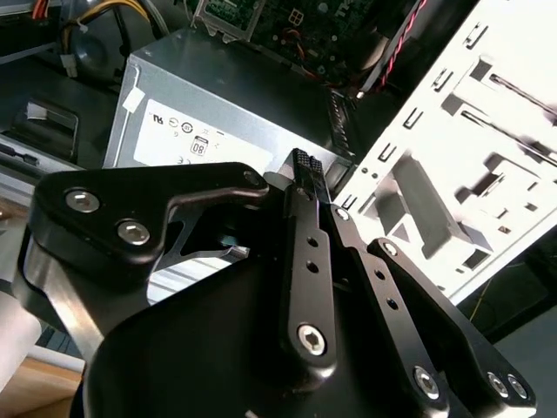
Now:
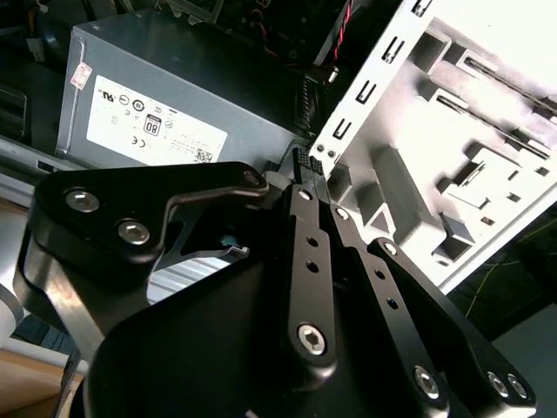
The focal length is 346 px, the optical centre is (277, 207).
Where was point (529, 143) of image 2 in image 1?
[550, 155]
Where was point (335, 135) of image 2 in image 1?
[380, 158]
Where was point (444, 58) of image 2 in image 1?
[470, 75]
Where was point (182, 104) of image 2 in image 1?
[229, 126]
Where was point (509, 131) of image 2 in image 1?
[530, 144]
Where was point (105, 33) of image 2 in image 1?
[156, 58]
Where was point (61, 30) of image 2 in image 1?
[92, 45]
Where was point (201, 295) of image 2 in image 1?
on the gripper
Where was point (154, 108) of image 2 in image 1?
[202, 130]
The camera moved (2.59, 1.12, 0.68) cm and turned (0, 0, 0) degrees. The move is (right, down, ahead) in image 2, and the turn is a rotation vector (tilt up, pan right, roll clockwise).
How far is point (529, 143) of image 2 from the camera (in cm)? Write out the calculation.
Same point in image 1: (550, 155)
Lens distortion: small
With the camera's turn undone = (550, 155) rotated by (0, 0, 0) degrees = (550, 155)
Parallax in x = 550 − 529 = 21 px
Pixels from centre = 550 − 277 = 273 px
Depth = (focal length × move right − pixels from centre × move ahead) / parallax = (346 × 2.59 − 273 × 0.68) / 21 = (896.14 − 185.64) / 21 = 710.5 / 21 = 33.8 cm
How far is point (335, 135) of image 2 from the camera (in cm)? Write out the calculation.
Same point in image 1: (380, 158)
Lens distortion: small
With the camera's turn undone = (380, 158) rotated by (0, 0, 0) degrees = (380, 158)
Parallax in x = 380 − 335 = 45 px
Pixels from centre = 380 − 277 = 103 px
Depth = (focal length × move right − pixels from centre × move ahead) / parallax = (346 × 2.59 − 103 × 0.68) / 45 = (896.14 − 70.04) / 45 = 826.1 / 45 = 18.4 cm
